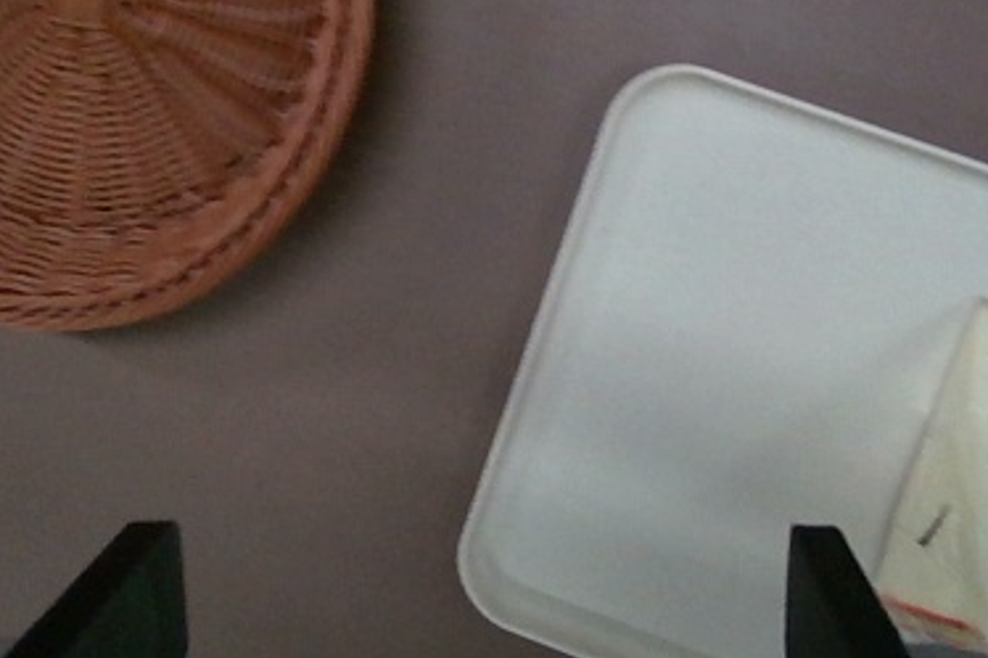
Find the left/right offset of the tray at <725, 329> relative to the tips of the gripper. Tell me briefly.
=> 0.081 m right, more or less.
Along the approach axis only, how far from the fingertips to the tray at <725, 329>? Tell me briefly.
=> 0.280 m or so.
